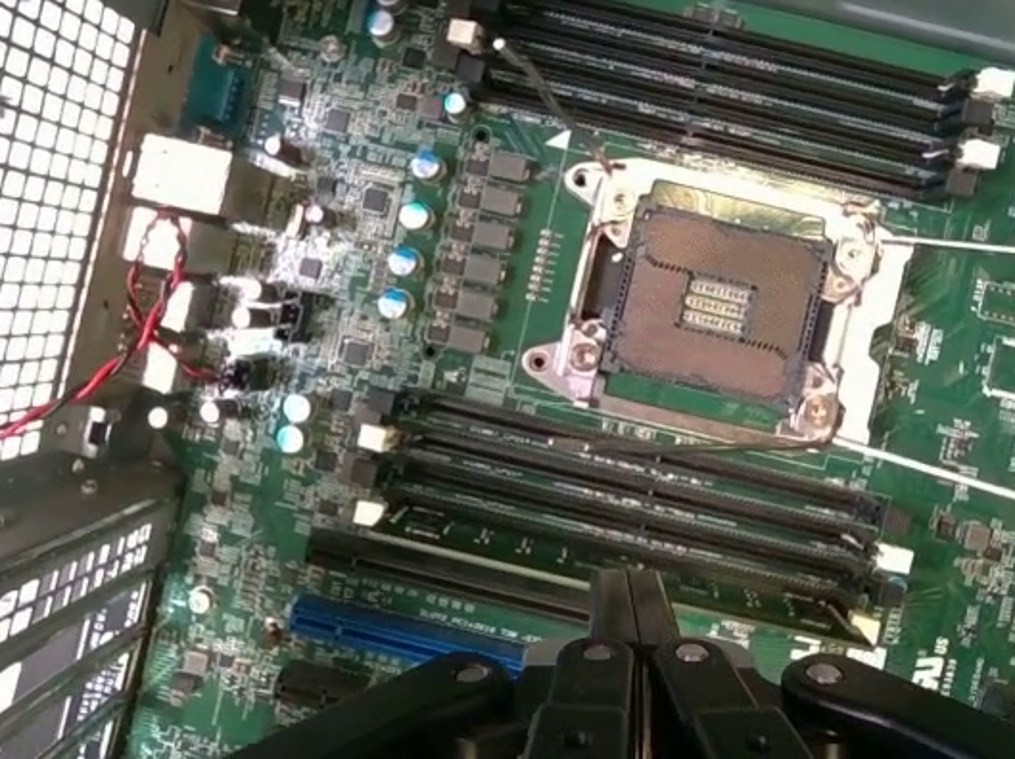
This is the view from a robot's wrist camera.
Looking through the camera, how would the ram at (774, 585) have to move, left/right, up/down and forward/back, to end up at the open CPU socket at (716, 299)? (in cm) Use signs: + is left and down and forward. (1.6, -8.5, 0.5)
Is the gripper opening of 20 cm too narrow to fit around the open CPU socket? True or false? False
